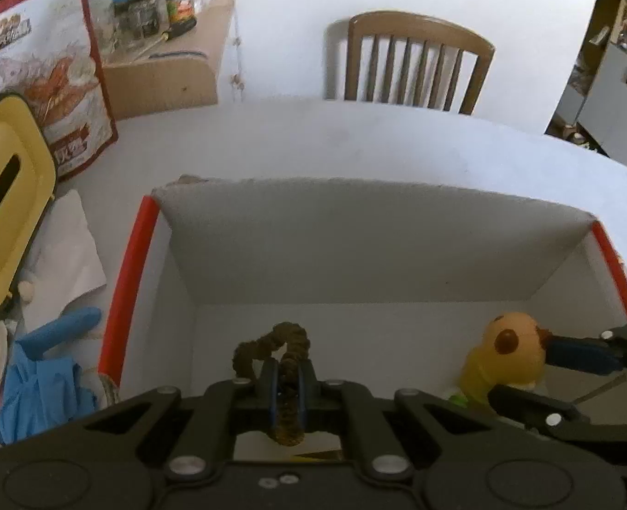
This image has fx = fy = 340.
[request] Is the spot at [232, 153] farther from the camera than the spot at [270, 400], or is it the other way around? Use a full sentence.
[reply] Between the spot at [270, 400] and the spot at [232, 153], the one that lies farther from the camera is the spot at [232, 153].
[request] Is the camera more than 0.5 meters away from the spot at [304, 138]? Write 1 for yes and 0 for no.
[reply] 0
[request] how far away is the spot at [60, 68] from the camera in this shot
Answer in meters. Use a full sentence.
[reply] In camera coordinates, the spot at [60, 68] has a depth of 0.221 meters.
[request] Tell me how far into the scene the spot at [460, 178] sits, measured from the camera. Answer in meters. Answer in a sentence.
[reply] The distance from the camera to the spot at [460, 178] comes out to 0.342 meters.
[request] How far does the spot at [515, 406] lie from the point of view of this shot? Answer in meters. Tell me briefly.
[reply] The depth of the spot at [515, 406] is 0.135 meters.
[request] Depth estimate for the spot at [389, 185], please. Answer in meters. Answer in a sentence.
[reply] The distance from the camera to the spot at [389, 185] comes out to 0.166 meters.
